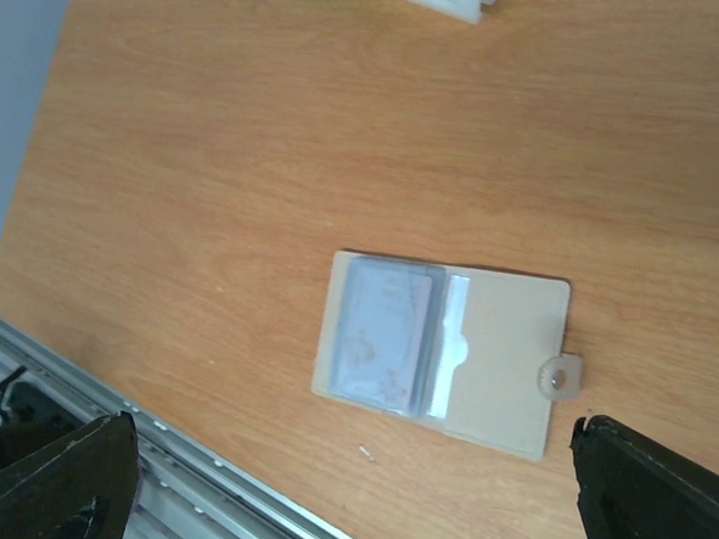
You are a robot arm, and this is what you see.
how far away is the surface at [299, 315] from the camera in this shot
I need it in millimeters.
roughly 360 mm
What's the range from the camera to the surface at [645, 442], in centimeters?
roughly 7.8 cm
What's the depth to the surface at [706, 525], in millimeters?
roughly 60 mm
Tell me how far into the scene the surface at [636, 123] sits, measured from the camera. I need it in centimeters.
roughly 27.4 cm
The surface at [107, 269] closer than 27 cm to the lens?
no
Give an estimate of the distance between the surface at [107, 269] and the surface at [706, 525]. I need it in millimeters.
roughly 506 mm
